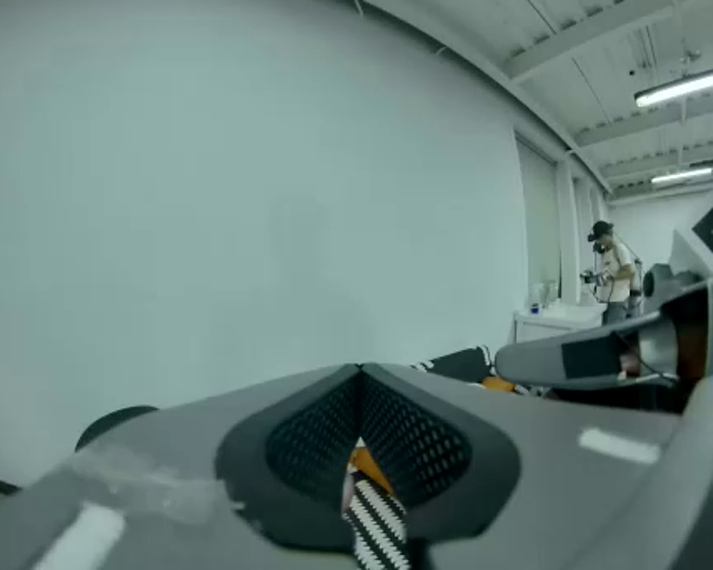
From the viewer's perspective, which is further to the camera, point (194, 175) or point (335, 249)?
point (335, 249)

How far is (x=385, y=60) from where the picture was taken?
1101 millimetres

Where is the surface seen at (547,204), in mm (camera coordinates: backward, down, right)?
(-2524, -895, 2326)

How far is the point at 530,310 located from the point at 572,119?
2458mm

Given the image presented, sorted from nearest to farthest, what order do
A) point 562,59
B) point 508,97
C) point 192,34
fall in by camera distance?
point 192,34 → point 562,59 → point 508,97

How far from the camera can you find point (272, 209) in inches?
35.21

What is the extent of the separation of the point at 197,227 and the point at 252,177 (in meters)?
0.275

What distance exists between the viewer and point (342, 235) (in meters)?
1.038

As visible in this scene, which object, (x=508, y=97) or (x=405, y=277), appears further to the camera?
(x=508, y=97)

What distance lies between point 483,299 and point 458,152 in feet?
3.112

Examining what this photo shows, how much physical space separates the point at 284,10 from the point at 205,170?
99.9cm

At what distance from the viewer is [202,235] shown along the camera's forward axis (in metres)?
0.786

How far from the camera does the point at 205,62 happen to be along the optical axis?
69.2 cm

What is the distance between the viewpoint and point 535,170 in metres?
2.363

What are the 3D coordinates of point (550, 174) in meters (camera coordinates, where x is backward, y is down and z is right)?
(-2.615, -1.353, 2.572)

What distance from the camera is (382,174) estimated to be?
1.118 metres

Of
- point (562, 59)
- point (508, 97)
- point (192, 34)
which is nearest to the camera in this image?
point (192, 34)

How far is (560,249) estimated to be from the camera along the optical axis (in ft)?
9.037

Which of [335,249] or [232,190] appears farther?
[335,249]

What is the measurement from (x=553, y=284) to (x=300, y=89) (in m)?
2.338

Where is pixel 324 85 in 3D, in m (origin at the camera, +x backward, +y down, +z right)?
(-0.946, -0.925, -0.154)

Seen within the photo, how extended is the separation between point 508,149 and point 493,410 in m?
2.332

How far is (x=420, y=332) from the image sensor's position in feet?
4.165
